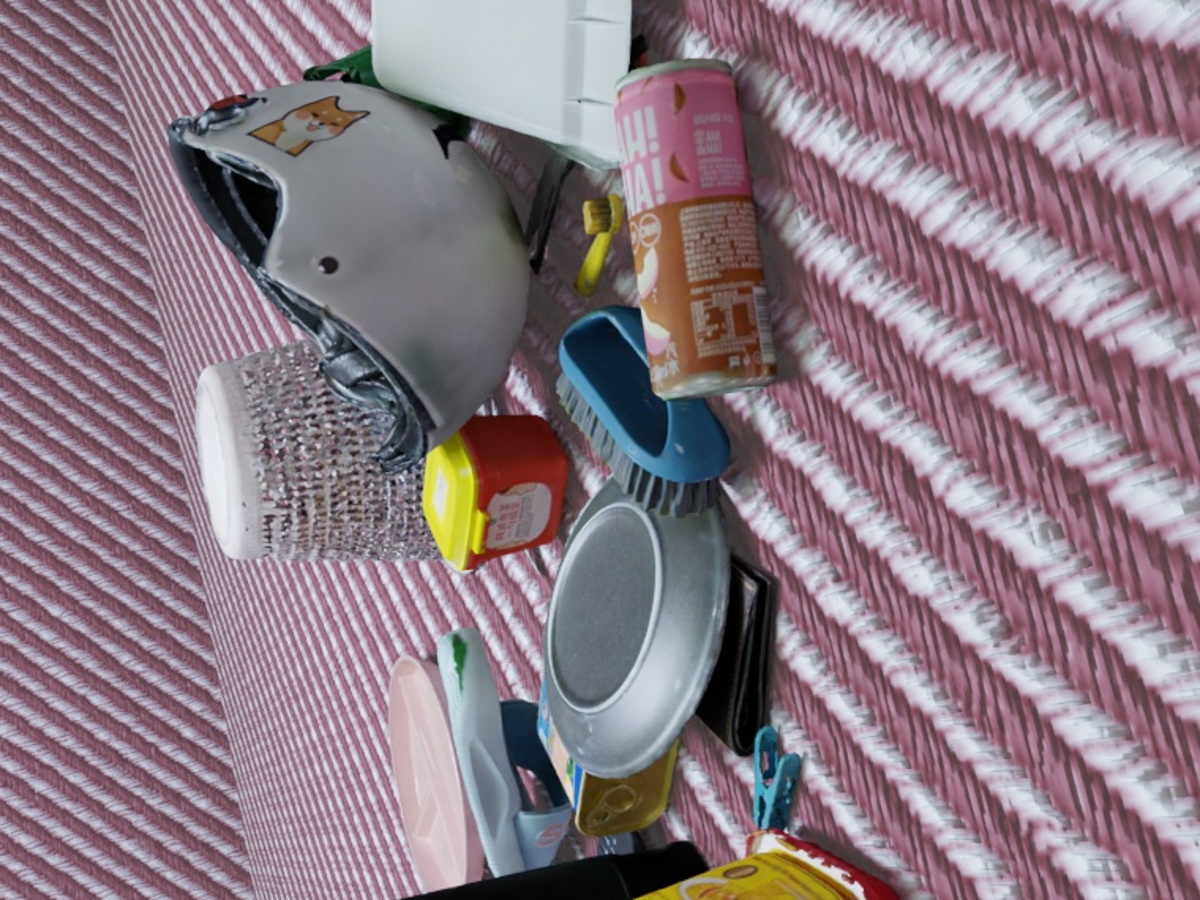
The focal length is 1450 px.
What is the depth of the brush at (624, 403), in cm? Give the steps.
Edges: (573, 324), (709, 506)
Actual size parallel to the image plane ≈ 11.6 cm
Size in pixels = √((709 − 573)² + (506 − 324)²) = 227 px
Distance from the camera = focal length × actual size / size in pixels = 1450 × 11.6 / 227 = 74.1 cm
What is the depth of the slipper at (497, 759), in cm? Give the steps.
Edges: (467, 628), (539, 868)
Actual size parallel to the image plane ≈ 17.0 cm
Size in pixels = √((539 − 467)² + (868 − 628)²) = 251 px
Distance from the camera = focal length × actual size / size in pixels = 1450 × 17.0 / 251 = 98.2 cm
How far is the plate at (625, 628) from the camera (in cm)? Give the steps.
Edges: (662, 515), (595, 776)
Actual size parallel to the image plane ≈ 14.3 cm
Size in pixels = √((662 − 595)² + (776 − 515)²) = 269 px
Distance from the camera = focal length × actual size / size in pixels = 1450 × 14.3 / 269 = 77.1 cm
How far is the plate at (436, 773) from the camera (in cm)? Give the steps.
Edges: (399, 657), (454, 887)
Actual size parallel to the image plane ≈ 21.0 cm
Size in pixels = √((454 − 399)² + (887 − 657)²) = 236 px
Distance from the camera = focal length × actual size / size in pixels = 1450 × 21.0 / 236 = 129.0 cm
